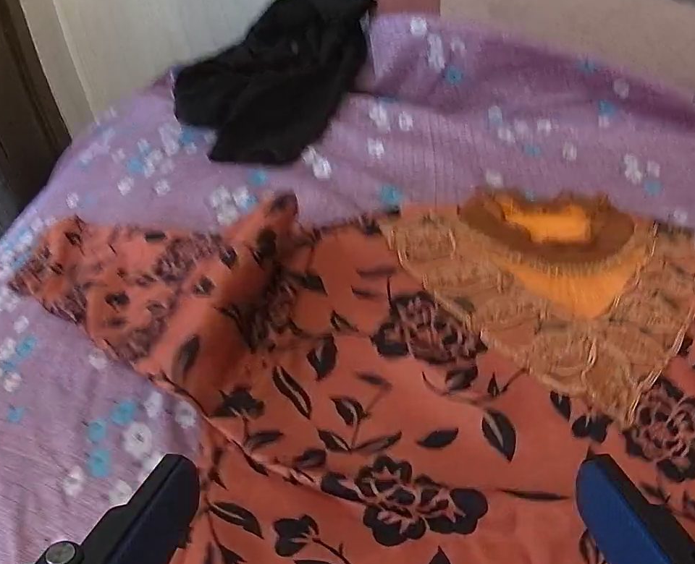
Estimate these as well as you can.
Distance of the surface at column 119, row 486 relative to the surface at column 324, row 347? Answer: Around 166 mm.
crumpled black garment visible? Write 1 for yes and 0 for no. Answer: 1
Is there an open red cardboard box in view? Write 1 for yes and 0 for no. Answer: 0
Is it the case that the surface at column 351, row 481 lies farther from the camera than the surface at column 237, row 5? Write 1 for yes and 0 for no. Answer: 0
